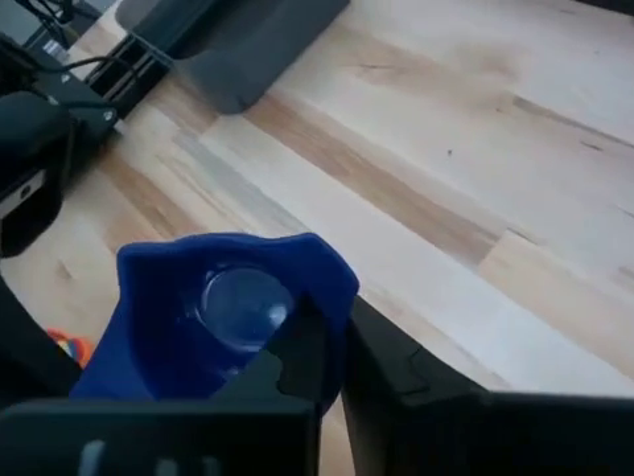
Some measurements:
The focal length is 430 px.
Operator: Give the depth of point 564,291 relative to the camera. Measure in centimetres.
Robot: 26.9 cm.
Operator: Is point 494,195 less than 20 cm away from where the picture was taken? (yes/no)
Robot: No.
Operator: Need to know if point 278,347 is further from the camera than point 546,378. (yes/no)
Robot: No.
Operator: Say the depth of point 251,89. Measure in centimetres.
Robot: 38.6 cm.
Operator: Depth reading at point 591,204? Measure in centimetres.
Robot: 28.5 cm.
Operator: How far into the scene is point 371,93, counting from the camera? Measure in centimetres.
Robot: 36.8 cm.
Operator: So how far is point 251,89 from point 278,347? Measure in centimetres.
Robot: 35.0 cm.
